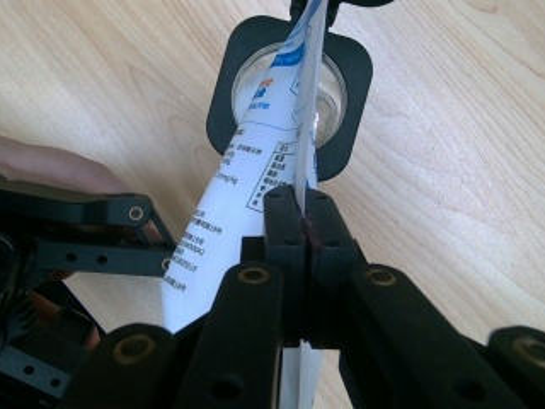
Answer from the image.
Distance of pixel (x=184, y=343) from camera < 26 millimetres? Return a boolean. False
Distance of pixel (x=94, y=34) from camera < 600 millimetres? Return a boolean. True
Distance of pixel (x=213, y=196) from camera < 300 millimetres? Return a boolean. True
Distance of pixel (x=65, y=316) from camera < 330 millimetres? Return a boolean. True
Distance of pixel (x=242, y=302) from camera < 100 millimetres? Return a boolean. True
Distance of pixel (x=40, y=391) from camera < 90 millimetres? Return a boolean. False
